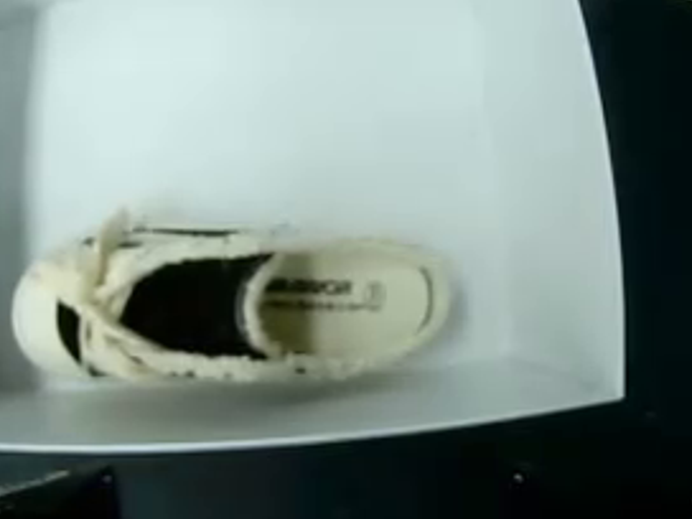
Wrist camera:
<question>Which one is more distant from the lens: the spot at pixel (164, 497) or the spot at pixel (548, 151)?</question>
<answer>The spot at pixel (164, 497).</answer>
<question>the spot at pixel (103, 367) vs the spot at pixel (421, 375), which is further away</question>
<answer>The spot at pixel (421, 375) is further.</answer>
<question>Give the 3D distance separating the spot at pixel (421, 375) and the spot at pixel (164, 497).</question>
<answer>My estimate is 193 mm.</answer>
